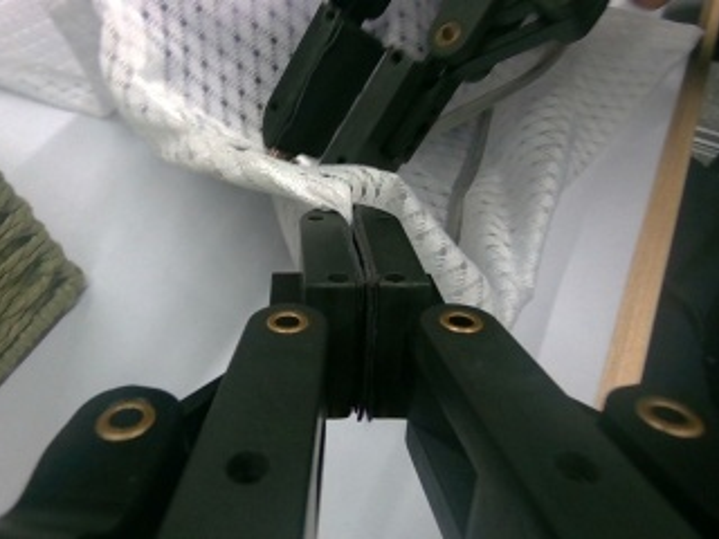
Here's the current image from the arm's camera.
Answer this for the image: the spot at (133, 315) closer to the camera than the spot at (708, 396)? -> Yes
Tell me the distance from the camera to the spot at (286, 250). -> Roughly 18cm from the viewpoint.
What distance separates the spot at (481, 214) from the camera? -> I'd say 18cm.
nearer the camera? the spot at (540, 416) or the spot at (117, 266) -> The spot at (540, 416) is closest.
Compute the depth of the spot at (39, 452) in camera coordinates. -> The depth is 13cm.
